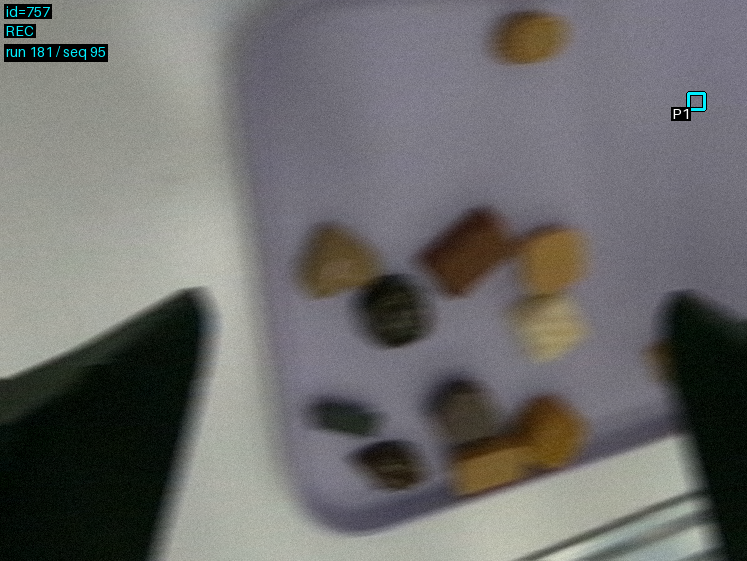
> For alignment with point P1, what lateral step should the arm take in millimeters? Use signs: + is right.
115
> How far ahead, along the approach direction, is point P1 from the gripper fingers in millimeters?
170
